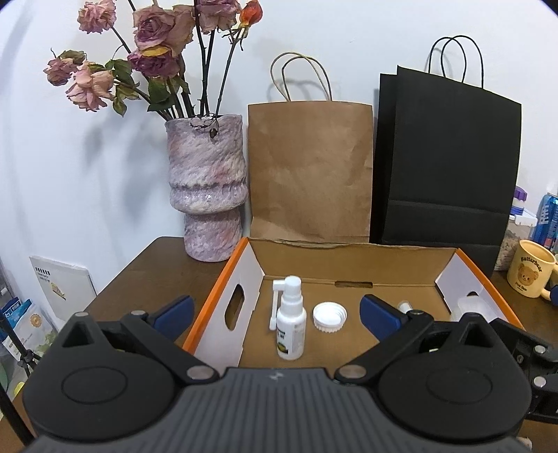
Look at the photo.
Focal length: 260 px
Width across the white spray bottle, please. I need it in cm.
3.4 cm
The white cap or the white spray bottle, farther from camera?
the white cap
Which one is closer to the lens, the black paper bag at (446, 164) or the brown table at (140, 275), in this image?
the black paper bag
Give me the depth of the brown paper bag at (309, 174). I need it in cm.
40.5 cm
